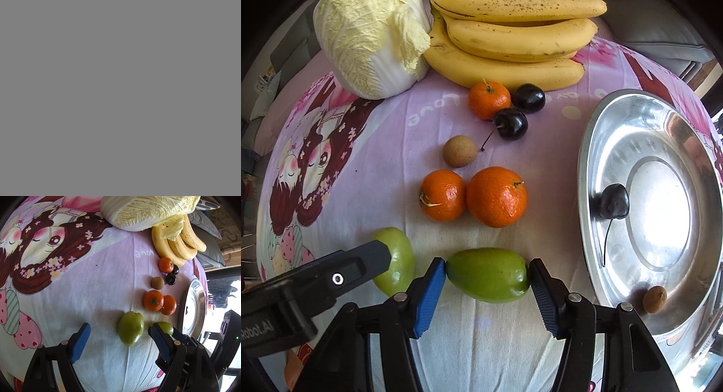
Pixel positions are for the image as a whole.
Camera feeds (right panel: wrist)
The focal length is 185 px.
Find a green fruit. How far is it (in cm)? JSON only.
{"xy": [488, 275], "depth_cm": 10.1}
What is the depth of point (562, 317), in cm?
6.6
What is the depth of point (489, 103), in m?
0.129
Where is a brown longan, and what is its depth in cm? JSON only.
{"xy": [460, 151], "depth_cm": 12.7}
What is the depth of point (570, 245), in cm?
12.4
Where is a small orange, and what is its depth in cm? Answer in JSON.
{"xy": [488, 100], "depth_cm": 12.8}
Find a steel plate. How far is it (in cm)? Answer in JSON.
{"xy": [602, 127], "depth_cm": 11.3}
